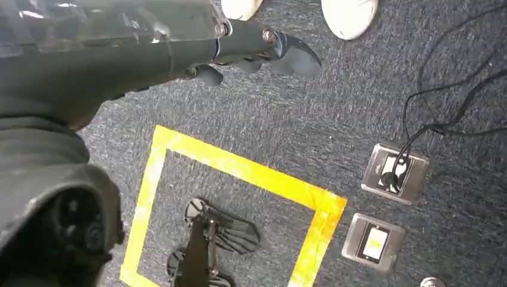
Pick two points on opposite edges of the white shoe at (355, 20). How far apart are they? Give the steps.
Actual size ≈ 9.2 cm
Endpoints: (326, 20), (372, 20)
Size in pixels = 372 - 326 = 46 px
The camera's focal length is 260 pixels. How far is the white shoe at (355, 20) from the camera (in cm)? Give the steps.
Depth = focal length · actual size / size in pixels = 260 · 9.2 / 46 = 52.0 cm
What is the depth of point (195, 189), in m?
0.686
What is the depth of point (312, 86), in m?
0.577
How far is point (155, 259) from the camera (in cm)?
75.0
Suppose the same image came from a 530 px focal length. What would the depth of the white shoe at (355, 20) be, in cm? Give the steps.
Depth = focal length · actual size / size in pixels = 530 · 9.2 / 46 = 106.0 cm
